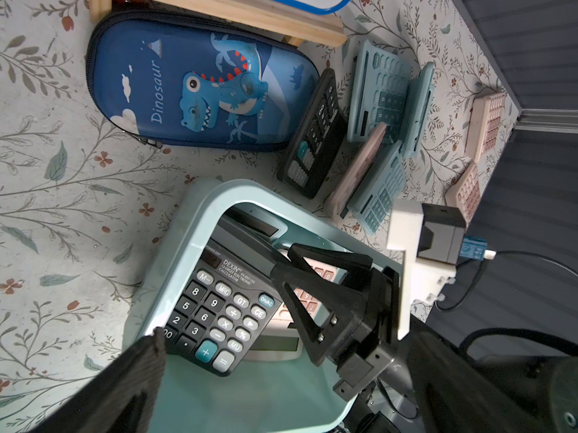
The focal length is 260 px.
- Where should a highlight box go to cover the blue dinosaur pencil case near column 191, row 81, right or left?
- Left.
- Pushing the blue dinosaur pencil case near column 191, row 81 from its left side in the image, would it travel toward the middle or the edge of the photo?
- The middle.
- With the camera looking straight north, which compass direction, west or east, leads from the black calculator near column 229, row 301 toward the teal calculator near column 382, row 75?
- East.
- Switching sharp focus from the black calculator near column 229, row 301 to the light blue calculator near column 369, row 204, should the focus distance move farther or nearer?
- Farther.
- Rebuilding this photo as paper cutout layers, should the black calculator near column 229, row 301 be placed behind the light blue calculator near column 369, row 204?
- No.
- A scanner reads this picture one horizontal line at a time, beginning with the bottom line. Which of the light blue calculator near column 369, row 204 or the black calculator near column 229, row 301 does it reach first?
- The black calculator.
